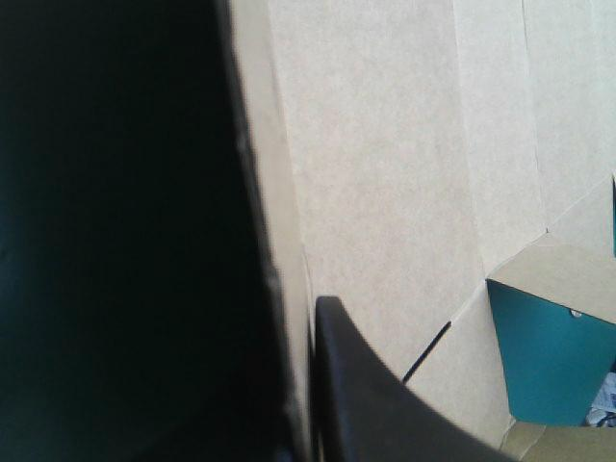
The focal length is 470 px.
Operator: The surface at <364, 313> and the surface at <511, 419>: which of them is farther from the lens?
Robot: surface at <511, 419>
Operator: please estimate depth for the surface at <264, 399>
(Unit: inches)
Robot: 2.9
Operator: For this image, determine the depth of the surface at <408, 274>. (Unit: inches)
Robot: 10.3
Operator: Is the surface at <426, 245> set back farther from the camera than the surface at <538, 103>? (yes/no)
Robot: No
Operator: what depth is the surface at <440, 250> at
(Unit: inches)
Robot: 11.1
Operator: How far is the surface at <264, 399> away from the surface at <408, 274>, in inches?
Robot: 7.8
